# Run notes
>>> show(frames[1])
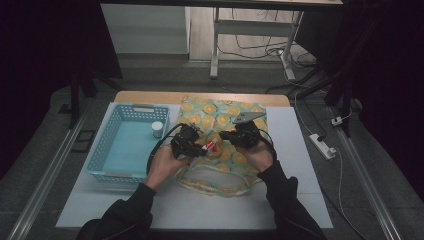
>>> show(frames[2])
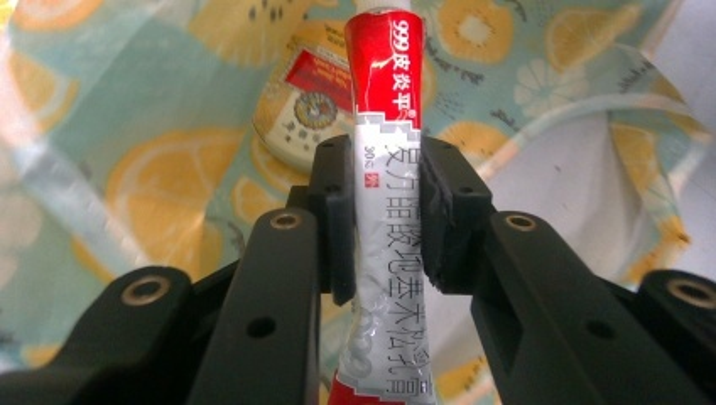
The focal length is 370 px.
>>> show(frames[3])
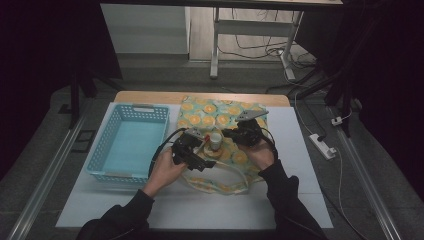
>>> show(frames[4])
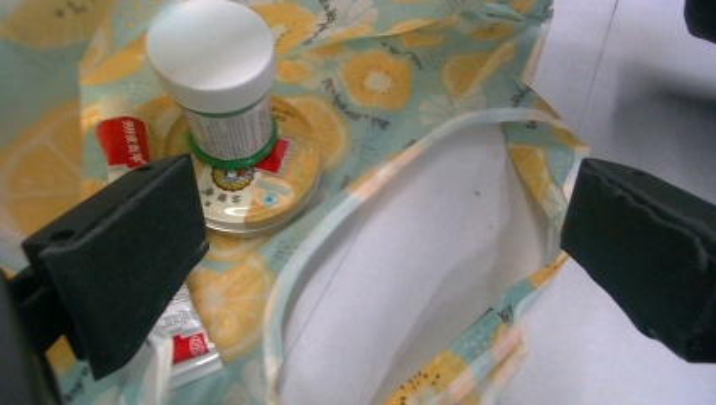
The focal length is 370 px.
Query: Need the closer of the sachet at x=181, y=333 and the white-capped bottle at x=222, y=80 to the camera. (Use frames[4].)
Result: white-capped bottle
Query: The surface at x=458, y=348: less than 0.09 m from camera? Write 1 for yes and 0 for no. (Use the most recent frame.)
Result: 0
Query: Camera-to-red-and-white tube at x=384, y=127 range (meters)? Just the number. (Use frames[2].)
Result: 0.085
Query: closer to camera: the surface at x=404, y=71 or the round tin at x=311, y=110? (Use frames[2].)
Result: surface at x=404, y=71
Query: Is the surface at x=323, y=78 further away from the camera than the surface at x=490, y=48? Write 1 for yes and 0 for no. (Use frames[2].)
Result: 0
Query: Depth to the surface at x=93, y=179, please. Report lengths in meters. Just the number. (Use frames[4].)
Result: 0.166
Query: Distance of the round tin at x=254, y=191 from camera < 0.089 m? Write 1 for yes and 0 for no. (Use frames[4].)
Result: 0
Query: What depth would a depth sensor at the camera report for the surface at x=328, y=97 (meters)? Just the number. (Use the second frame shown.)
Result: 0.157
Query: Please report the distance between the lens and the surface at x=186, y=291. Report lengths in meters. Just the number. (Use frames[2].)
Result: 0.062
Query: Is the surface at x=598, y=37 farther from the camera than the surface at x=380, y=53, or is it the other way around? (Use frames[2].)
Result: surface at x=598, y=37
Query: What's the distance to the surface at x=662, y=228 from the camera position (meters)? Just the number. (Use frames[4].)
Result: 0.064
